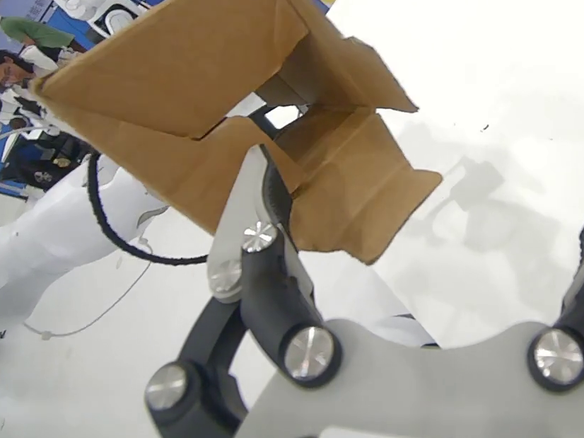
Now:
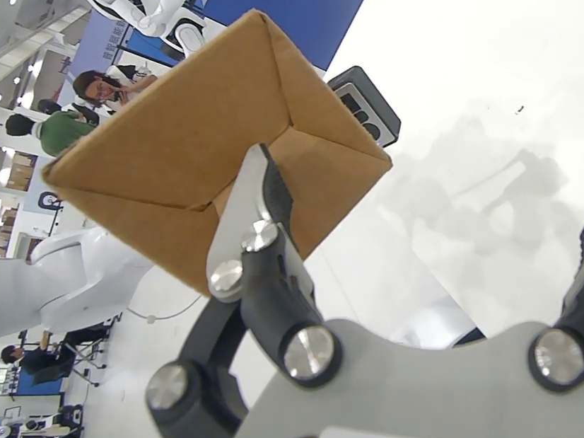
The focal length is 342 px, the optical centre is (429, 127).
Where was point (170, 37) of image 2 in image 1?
[98, 23]
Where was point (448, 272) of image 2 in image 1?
[405, 284]
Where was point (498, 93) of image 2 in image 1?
[463, 110]
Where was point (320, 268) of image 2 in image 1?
hidden
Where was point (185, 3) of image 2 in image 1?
out of view
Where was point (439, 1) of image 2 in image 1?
[408, 18]
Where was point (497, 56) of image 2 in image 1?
[463, 76]
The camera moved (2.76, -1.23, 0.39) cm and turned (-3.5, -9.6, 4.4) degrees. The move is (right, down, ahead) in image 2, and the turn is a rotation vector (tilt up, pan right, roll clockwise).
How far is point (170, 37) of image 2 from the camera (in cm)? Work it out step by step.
Same point in image 1: (98, 23)
Lens distortion: too large to triangulate
Depth ≈ 218.8 cm
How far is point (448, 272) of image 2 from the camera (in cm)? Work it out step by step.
Same point in image 1: (405, 284)
Lens distortion: small
Without the rotation = (405, 284) rotated by (3.5, 9.6, -4.4) degrees = (473, 259)
Disparity in x = 473 − 448 = 25 px
Pixels from centre = 473 − 429 = 44 px
Depth = (focal length × move right − pixels from centre × move ahead) ÷ disparity = (342 × 2.76 − 44 × 0.39) ÷ 25 = (943.92 − 17.16) ÷ 25 = 926.76 ÷ 25 = 37.1 cm
